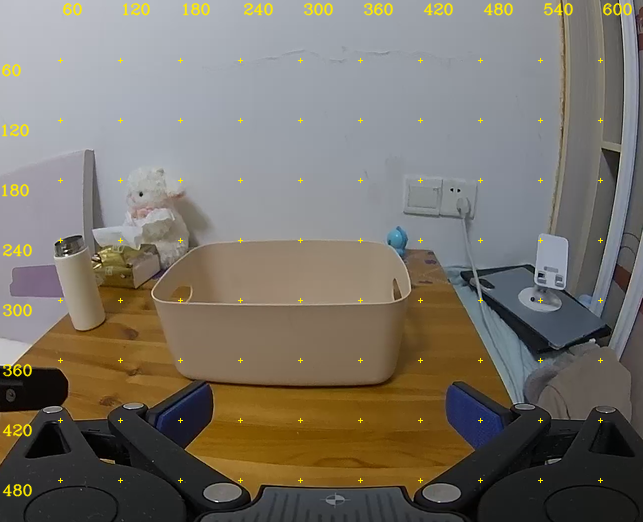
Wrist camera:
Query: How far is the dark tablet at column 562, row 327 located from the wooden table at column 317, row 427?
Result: 21in.
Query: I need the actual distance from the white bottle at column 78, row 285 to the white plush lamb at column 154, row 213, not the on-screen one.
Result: 11in.
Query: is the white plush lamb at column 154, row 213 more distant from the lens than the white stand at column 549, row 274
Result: Yes.
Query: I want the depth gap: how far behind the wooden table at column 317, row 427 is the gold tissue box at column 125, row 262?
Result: 13in.
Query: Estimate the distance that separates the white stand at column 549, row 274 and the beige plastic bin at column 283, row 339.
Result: 21in.
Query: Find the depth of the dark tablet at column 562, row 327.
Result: 24in.
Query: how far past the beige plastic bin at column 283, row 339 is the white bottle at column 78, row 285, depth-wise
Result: 5in.
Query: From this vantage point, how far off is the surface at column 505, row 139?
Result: 30in.
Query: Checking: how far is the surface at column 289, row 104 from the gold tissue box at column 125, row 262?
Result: 19in.
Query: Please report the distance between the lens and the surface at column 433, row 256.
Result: 33in.
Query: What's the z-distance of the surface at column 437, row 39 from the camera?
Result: 27in.
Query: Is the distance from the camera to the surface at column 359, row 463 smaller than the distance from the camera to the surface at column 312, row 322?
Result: Yes.
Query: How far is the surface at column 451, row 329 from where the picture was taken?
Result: 21in.
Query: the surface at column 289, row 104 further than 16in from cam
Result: Yes.
